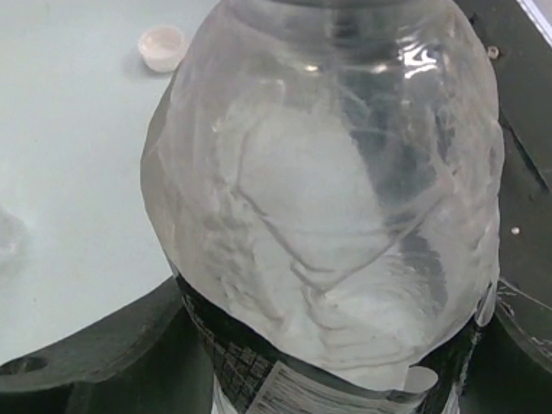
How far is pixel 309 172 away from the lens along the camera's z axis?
0.071 metres

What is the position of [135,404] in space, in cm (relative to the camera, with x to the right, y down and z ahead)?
(-2.1, 2.9, 8.7)

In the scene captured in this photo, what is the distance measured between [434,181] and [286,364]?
3.7 cm

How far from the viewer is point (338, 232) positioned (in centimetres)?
7.3

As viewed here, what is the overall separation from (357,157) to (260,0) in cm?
2.2

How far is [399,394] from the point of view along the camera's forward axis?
9.3 cm

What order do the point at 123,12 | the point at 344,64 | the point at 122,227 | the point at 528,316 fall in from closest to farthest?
the point at 344,64 < the point at 528,316 < the point at 122,227 < the point at 123,12

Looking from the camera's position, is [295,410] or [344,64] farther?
[295,410]

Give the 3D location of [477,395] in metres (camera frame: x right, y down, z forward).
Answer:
(0.042, 0.039, 0.113)

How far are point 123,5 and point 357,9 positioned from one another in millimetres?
404

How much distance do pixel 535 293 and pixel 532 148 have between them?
0.301 ft

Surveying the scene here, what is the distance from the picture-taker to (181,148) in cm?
8.1

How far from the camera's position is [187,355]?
0.114 metres

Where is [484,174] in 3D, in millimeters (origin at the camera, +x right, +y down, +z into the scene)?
(31, -5, 82)

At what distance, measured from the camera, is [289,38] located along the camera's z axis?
69 millimetres

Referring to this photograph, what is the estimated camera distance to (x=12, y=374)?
0.078 meters

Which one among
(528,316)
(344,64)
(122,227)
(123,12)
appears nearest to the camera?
(344,64)

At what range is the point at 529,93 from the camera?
0.343 meters

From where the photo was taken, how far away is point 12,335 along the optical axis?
312 mm

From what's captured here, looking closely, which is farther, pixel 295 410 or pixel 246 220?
pixel 295 410

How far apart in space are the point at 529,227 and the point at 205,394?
0.234 m

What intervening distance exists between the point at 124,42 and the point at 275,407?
0.360 metres
